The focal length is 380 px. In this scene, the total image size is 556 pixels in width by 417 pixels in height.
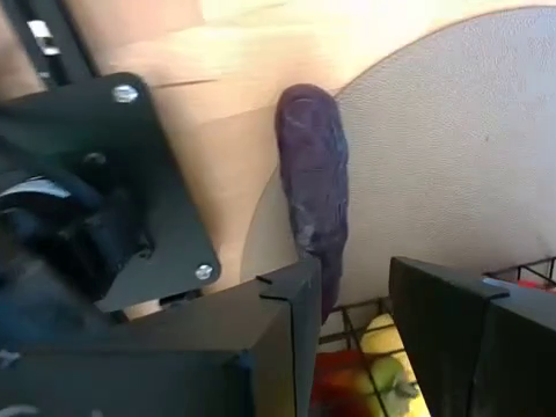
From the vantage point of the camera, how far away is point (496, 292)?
0.059m

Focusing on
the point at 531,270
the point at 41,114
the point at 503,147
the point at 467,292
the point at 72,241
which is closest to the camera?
the point at 467,292

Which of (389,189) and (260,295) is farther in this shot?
(389,189)

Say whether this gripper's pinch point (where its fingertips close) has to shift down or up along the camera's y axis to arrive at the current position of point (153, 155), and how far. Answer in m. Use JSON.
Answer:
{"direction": "up", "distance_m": 0.046}

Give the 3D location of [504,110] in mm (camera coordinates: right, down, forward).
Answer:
(141, -61, 219)

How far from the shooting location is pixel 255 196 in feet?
0.766

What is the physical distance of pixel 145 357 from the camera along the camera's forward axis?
0.120 feet

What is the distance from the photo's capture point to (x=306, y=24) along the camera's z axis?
0.194m

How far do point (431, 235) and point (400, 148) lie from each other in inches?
2.82

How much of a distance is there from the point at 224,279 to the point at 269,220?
54 mm

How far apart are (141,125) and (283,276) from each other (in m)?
0.133

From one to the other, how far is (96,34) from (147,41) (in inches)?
0.91

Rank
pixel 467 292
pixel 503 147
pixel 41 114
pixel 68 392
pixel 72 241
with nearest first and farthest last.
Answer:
pixel 68 392, pixel 467 292, pixel 72 241, pixel 41 114, pixel 503 147

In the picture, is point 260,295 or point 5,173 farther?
point 5,173

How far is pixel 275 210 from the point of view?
0.782 feet

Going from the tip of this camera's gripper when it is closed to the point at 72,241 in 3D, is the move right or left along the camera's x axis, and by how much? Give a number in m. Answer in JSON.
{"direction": "left", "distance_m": 0.100}

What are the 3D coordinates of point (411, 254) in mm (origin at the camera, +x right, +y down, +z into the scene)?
(96, 33, 261)

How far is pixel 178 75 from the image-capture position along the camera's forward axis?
0.201m

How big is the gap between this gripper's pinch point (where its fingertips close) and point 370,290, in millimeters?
177

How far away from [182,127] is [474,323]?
0.186 m

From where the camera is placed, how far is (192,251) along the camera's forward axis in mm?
218

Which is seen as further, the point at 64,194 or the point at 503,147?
the point at 503,147

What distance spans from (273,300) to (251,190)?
17.0 cm

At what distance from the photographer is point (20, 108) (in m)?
0.177

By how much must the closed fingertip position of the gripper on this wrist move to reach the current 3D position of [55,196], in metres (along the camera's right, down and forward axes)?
(-0.114, -0.025, 0.059)

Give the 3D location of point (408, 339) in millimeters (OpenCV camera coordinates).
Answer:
(29, 29, 80)

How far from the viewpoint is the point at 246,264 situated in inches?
10.04
